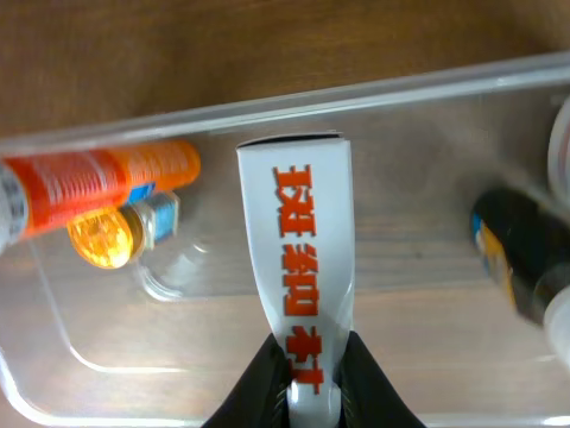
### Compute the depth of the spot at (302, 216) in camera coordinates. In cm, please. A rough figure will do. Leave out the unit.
8

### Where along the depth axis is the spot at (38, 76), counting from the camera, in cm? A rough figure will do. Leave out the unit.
25

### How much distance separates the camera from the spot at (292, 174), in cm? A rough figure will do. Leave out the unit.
8

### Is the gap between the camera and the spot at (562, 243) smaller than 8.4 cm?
No

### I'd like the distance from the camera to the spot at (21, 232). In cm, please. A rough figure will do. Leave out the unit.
12

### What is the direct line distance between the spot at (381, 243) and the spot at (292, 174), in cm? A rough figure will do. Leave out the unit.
17

